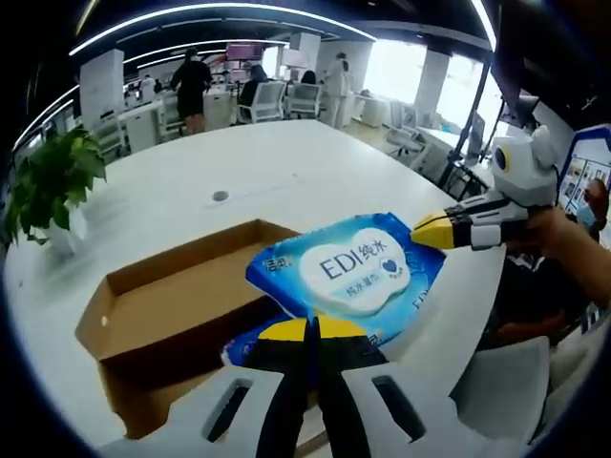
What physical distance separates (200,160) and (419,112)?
368.0 cm

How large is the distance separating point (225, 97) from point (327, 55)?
4033mm

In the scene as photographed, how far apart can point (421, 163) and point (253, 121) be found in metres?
2.186

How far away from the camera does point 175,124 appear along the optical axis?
2042 millimetres

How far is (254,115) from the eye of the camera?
2.116 meters

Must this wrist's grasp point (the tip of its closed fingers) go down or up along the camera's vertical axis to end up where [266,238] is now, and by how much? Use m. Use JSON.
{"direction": "up", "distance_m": 0.033}

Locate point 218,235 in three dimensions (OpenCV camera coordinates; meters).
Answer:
(-0.149, 0.012, 0.294)

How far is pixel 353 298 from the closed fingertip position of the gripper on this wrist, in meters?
0.034

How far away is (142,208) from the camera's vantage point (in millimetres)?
374

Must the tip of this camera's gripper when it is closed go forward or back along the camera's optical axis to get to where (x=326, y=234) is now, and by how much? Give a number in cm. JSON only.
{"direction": "forward", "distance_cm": 5.6}

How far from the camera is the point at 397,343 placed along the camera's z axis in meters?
0.245

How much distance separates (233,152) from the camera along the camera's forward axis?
628 mm

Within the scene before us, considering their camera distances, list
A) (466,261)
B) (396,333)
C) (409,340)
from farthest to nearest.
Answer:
1. (466,261)
2. (409,340)
3. (396,333)

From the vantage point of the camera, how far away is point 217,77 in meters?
3.518

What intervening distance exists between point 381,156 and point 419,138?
232.6 cm

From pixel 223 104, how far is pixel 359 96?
291.0 centimetres

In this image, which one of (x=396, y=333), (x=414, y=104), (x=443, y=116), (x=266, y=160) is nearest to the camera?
(x=396, y=333)

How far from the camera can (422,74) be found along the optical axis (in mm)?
3114

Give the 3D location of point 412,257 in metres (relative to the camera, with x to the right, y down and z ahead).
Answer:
(0.099, 0.029, 0.181)

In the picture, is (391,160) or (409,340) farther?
(391,160)

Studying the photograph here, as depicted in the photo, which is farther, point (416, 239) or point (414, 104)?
point (414, 104)

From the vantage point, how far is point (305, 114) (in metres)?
2.898

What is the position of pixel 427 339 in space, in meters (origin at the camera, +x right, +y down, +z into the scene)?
(0.184, 0.180, 0.250)

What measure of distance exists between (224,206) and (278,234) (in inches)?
8.03

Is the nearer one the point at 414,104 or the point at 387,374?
the point at 387,374

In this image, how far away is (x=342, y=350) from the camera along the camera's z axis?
71 millimetres

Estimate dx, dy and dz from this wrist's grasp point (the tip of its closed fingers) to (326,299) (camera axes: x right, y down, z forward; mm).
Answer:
(12, -2, 7)
